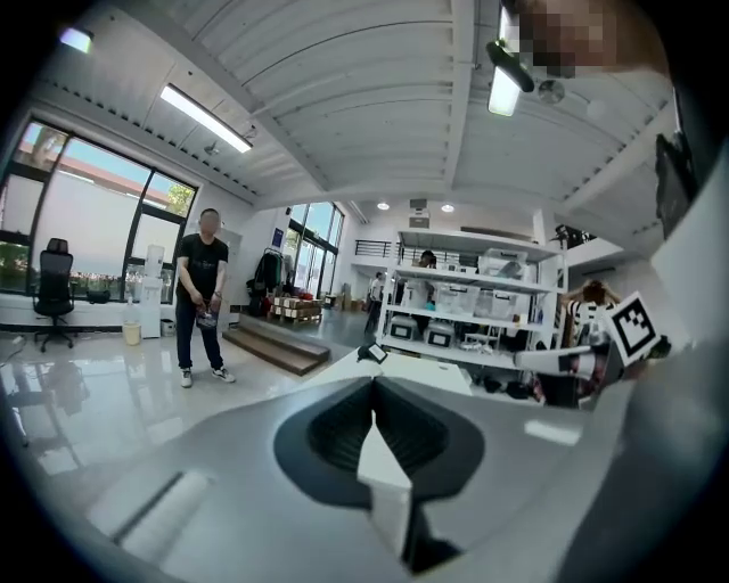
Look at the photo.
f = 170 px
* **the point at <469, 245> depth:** 179 cm
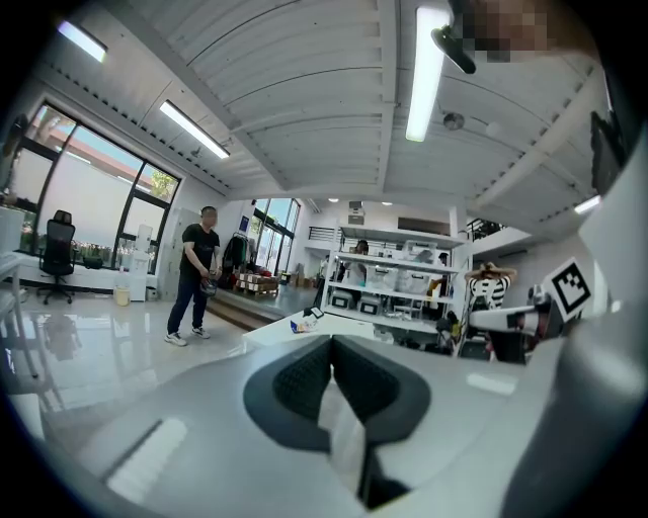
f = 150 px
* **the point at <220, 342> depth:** 156 cm
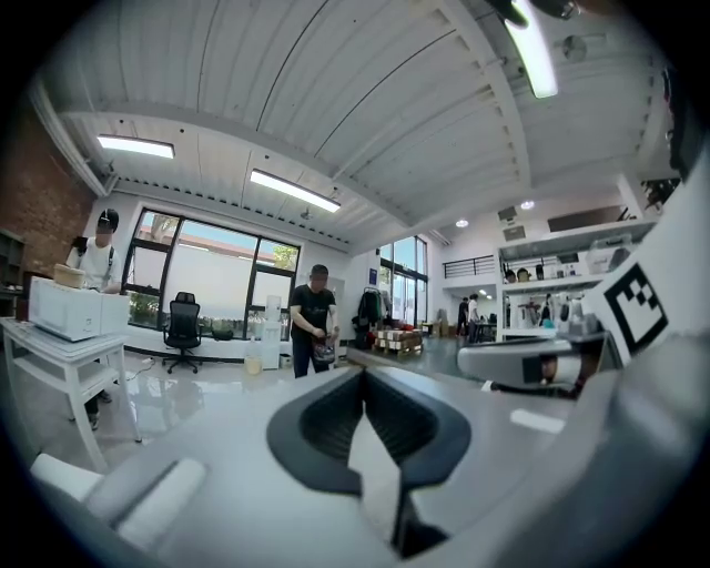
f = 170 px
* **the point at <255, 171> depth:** 145 cm
